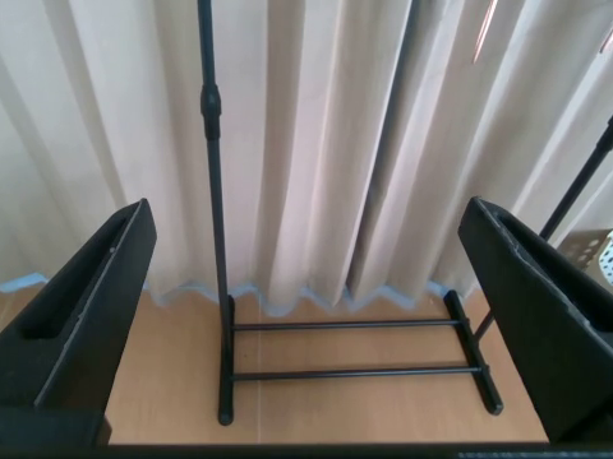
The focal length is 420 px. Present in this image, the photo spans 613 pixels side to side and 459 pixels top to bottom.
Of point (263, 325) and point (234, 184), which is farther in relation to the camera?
point (263, 325)

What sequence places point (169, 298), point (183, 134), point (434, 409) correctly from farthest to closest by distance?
point (169, 298) → point (434, 409) → point (183, 134)

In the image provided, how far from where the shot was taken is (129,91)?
2.851ft

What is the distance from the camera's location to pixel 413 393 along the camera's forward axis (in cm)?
123.8

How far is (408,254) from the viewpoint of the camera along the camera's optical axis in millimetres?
1332

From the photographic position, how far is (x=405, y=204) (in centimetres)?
119.2

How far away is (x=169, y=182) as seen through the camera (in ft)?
3.60

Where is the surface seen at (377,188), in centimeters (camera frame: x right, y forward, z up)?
(17.9, 109.3, 10.7)

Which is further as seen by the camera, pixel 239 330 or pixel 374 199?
pixel 239 330

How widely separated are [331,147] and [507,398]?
2.948 feet

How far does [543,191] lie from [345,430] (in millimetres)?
874

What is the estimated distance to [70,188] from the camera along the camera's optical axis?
1.04 meters

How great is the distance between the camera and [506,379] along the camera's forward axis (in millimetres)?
1298

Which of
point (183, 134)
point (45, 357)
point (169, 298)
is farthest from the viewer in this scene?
point (169, 298)

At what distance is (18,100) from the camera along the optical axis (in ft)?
2.83

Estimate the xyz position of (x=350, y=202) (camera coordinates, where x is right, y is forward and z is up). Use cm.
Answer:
(11.3, 111.8, 7.3)

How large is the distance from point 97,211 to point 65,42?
468mm

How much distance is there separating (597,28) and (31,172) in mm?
1302

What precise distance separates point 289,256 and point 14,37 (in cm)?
83.5

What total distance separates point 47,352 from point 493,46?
95.8 cm

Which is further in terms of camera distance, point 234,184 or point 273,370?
point 273,370

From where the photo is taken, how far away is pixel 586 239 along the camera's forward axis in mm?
1380

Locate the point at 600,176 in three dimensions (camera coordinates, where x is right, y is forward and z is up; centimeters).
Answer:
(76.5, 113.7, 13.8)
